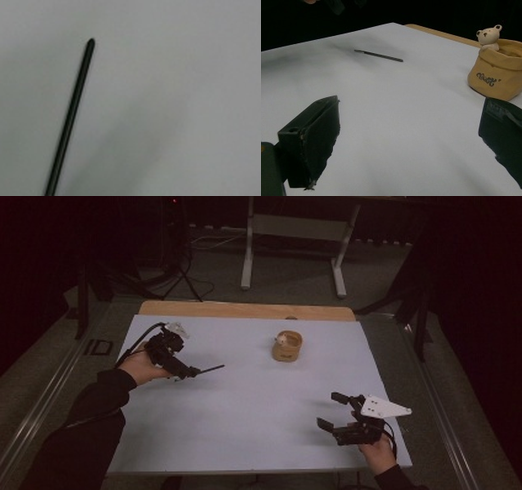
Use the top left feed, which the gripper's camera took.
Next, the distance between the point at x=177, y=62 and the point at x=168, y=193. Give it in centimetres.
9.2 cm.

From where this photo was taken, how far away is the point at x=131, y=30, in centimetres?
24.1 cm.

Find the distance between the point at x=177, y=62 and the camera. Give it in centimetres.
23.6 cm.

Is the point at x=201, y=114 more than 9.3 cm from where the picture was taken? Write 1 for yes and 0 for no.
1

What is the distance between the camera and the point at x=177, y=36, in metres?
0.244 m.

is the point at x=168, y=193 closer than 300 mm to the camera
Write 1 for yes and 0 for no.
1

